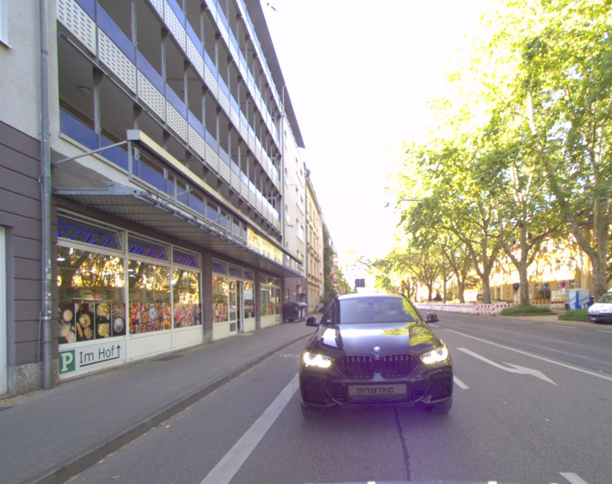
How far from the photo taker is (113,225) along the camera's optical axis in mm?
8406

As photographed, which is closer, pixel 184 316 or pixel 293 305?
pixel 184 316

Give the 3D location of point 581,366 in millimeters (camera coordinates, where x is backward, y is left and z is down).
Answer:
(-6894, -6353, 2783)

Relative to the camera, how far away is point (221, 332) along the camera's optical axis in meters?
13.9

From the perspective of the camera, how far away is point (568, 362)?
7402mm

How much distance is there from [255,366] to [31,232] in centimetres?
507

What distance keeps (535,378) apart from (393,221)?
7121 centimetres

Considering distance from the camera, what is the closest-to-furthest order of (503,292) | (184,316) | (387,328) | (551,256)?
(387,328)
(184,316)
(551,256)
(503,292)

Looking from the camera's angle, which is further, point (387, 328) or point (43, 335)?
point (43, 335)

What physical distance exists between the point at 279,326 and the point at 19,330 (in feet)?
55.3

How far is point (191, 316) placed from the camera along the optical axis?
11743 millimetres

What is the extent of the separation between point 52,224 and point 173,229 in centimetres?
214

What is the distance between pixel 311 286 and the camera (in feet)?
130

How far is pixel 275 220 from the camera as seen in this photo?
942 inches

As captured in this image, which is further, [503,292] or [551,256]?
[503,292]

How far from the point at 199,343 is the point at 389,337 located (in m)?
8.81

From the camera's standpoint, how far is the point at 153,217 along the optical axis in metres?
7.77

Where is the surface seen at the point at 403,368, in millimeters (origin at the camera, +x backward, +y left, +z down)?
(-3699, -1100, 1390)

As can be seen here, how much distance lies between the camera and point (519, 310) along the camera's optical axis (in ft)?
97.1

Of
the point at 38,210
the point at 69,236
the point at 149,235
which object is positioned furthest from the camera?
the point at 149,235

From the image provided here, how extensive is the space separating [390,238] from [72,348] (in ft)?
232

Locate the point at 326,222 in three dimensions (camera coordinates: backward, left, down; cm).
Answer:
(-5928, -386, -297)

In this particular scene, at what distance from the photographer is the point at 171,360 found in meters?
9.88
